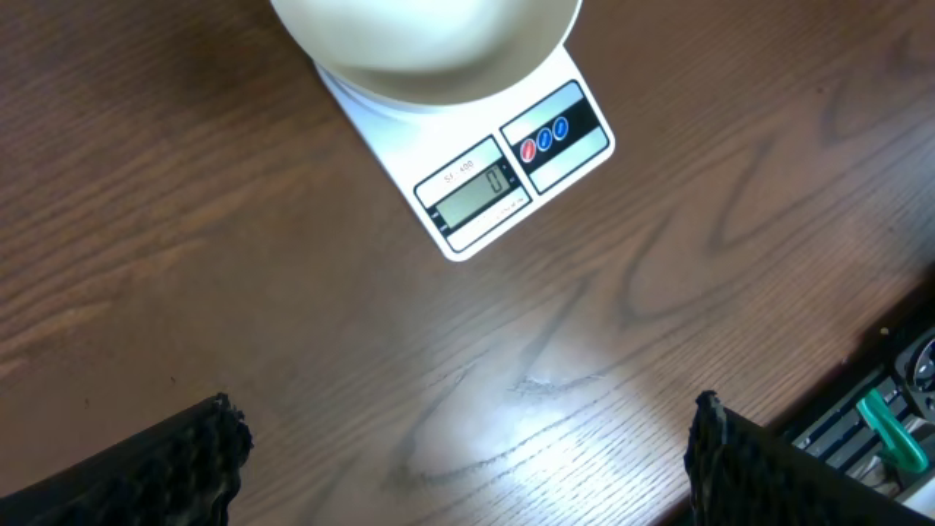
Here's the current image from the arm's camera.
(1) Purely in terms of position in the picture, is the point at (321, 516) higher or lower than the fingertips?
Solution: lower
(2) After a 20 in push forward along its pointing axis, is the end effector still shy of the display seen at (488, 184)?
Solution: no
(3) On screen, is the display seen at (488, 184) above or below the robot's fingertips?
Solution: above
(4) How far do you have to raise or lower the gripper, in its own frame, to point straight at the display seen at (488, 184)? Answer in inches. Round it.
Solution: down: 1 in
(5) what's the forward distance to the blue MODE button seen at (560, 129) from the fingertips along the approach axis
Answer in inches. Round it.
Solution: 11 in
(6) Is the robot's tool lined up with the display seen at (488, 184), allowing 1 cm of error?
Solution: no
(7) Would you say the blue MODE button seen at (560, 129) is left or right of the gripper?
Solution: right
